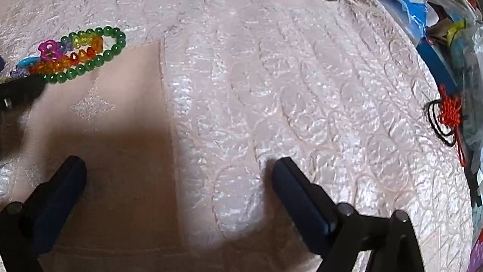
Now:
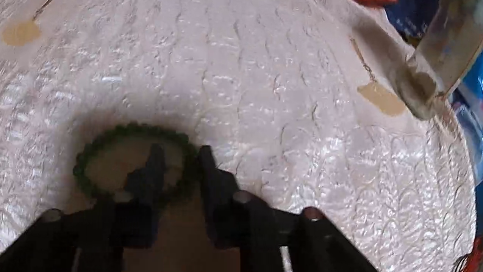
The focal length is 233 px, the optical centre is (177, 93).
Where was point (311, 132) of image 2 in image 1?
[204, 10]
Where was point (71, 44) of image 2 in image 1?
[20, 12]
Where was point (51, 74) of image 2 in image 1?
[9, 32]
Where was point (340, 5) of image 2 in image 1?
out of view
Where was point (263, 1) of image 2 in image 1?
out of view
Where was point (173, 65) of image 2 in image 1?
out of view
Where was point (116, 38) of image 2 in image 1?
out of view
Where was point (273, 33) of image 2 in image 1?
out of view
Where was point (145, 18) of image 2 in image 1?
out of view
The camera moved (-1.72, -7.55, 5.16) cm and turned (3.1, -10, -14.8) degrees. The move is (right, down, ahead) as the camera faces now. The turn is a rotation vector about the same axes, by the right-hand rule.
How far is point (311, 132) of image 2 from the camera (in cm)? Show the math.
In image 1: (204, 10)
Lens distortion: too large to triangulate
Estimated depth ≈ 13.7 cm
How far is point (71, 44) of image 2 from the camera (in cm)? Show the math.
In image 1: (20, 12)
Lens distortion: too large to triangulate
Estimated depth ≈ 19.3 cm
